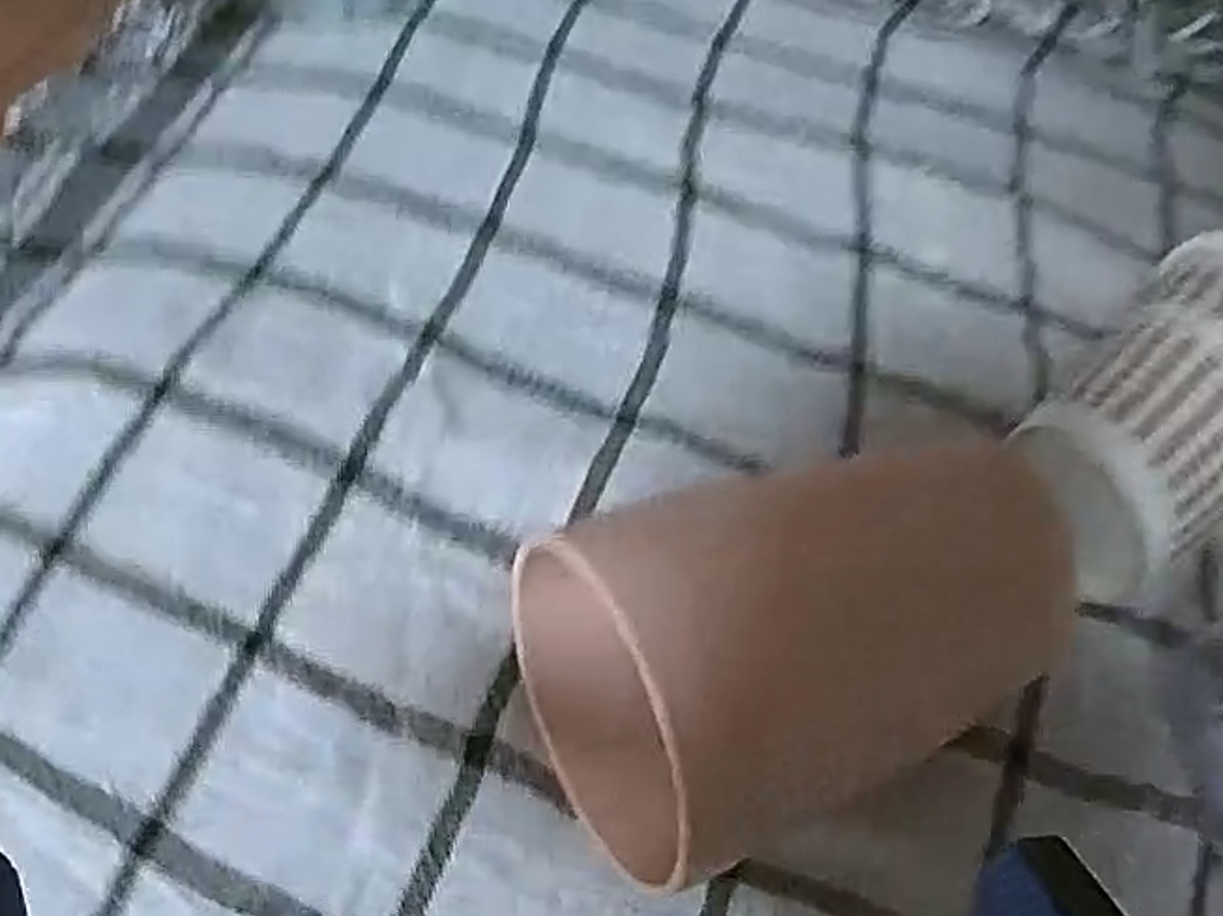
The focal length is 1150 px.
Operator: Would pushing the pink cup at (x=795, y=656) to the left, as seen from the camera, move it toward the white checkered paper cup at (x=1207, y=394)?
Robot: no
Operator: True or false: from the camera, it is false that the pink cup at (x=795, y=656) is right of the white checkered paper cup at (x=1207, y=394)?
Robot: true
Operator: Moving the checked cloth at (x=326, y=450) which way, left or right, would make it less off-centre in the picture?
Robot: right
